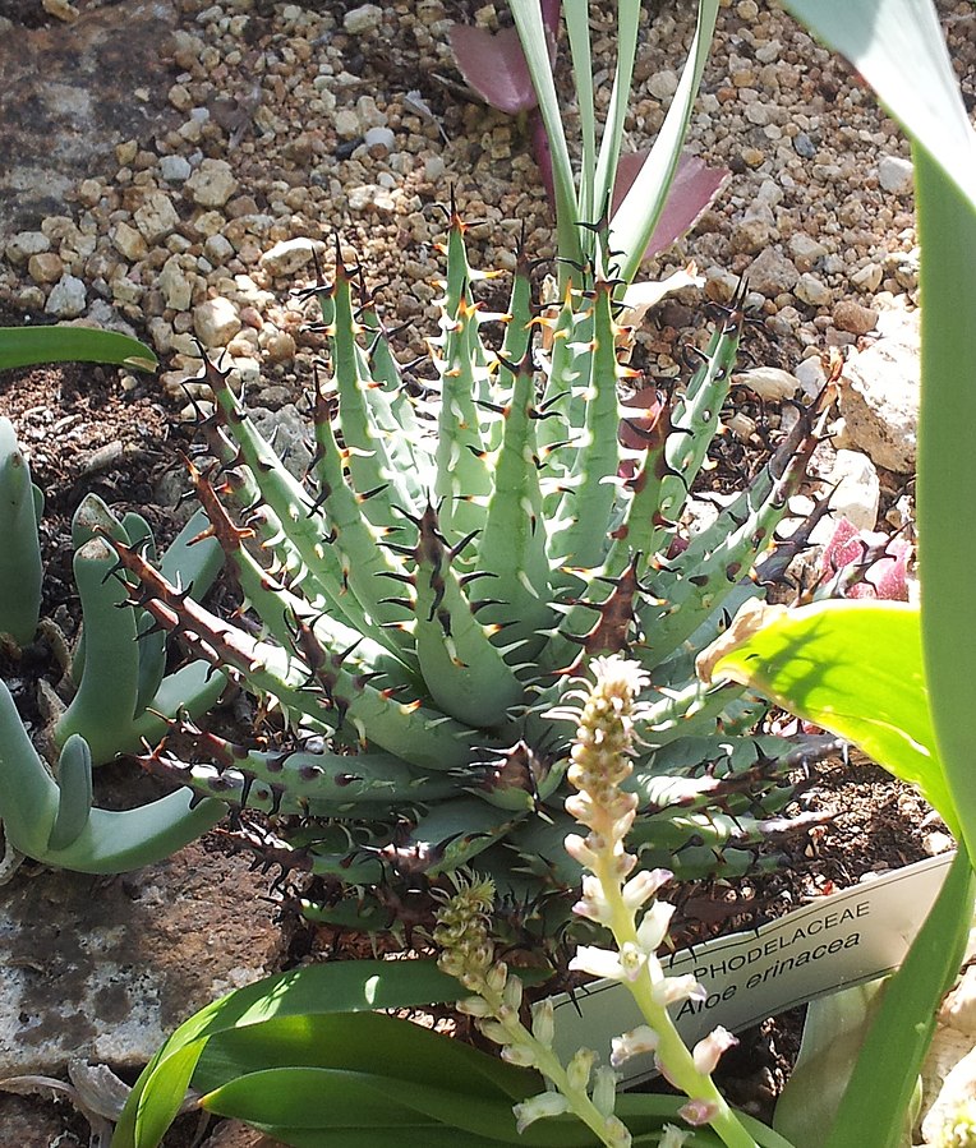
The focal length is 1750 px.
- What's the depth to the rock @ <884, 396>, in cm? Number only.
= 65.0
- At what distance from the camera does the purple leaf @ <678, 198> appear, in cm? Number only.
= 68.1
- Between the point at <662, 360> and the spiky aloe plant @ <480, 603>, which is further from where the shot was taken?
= point at <662, 360>
